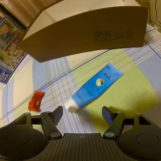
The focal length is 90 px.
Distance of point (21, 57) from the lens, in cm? Close to 38.4 centimetres.
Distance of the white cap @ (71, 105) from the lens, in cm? Roughly 18.1 centimetres.
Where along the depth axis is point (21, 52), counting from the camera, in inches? 14.5 inches.
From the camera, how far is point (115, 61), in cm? Estimated at 21.0 centimetres.
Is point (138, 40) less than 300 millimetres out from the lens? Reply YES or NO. YES
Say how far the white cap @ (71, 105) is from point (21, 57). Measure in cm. They're about 38.2 centimetres apart.
